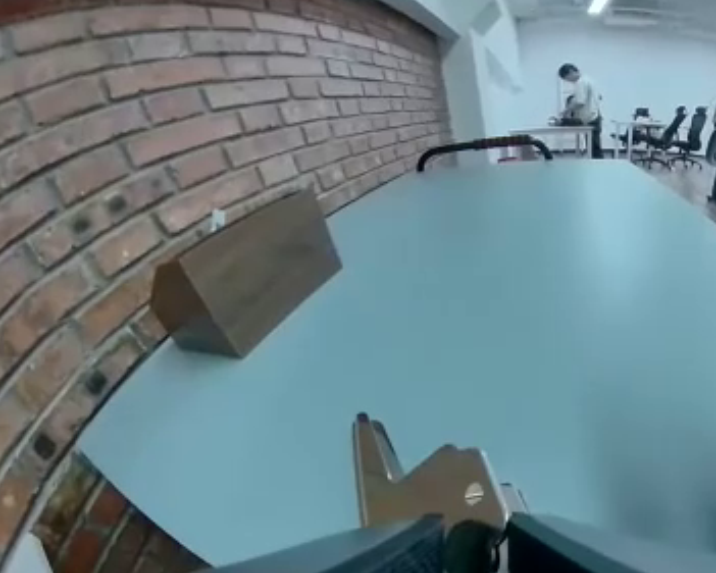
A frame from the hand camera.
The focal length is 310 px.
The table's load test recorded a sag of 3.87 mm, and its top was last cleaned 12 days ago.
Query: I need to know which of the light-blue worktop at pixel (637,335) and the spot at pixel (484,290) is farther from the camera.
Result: spot at pixel (484,290)
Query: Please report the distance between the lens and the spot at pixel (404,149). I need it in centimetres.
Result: 126.2
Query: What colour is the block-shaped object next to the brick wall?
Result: The block-shaped object is brown.
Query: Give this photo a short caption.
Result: Robot gripper over a table by a wall
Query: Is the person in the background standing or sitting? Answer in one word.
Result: Standing
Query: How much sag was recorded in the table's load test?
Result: The load test recorded a sag of 3.87 mm.
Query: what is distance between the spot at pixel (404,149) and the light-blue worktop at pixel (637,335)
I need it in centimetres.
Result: 125.1
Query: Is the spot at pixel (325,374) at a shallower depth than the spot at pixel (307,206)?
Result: yes
